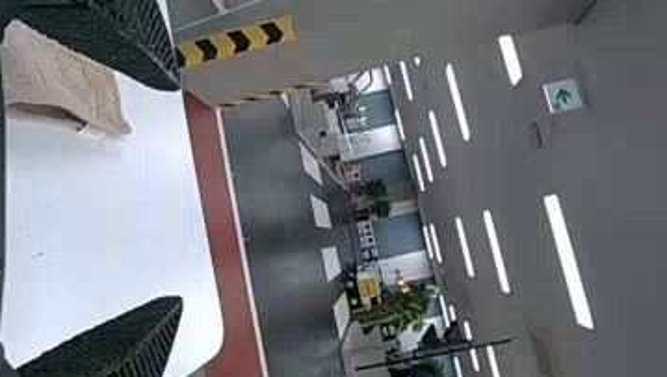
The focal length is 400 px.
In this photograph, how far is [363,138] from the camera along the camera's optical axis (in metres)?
11.293

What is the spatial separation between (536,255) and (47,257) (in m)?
5.091

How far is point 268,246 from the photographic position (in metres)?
3.747

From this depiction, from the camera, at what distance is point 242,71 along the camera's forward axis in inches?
101.14

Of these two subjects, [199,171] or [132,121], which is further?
[199,171]

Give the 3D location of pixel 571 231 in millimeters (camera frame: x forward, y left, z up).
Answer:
(3616, -2175, -391)

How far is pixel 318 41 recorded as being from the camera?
2396 millimetres

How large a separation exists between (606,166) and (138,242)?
3.297 metres

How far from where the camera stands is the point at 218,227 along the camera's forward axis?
2.676 metres

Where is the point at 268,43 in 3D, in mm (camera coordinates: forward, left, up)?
(2269, 363, 811)

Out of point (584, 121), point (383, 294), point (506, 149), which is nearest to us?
point (584, 121)

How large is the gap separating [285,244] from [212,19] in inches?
106.25

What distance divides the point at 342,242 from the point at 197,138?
26.170 ft

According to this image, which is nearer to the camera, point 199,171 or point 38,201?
point 38,201

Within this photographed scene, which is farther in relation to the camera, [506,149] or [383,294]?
[383,294]

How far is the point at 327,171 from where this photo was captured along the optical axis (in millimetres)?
10492

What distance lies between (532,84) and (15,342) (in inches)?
164.52

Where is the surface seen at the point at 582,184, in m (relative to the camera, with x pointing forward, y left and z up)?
(3.251, -2.048, 0.030)

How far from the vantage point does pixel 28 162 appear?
0.294 metres

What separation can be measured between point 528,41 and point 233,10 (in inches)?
107.78

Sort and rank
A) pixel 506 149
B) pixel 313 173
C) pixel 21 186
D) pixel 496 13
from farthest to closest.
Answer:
pixel 313 173
pixel 506 149
pixel 496 13
pixel 21 186

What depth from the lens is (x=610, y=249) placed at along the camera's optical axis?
3047 mm

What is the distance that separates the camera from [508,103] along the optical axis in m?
4.469
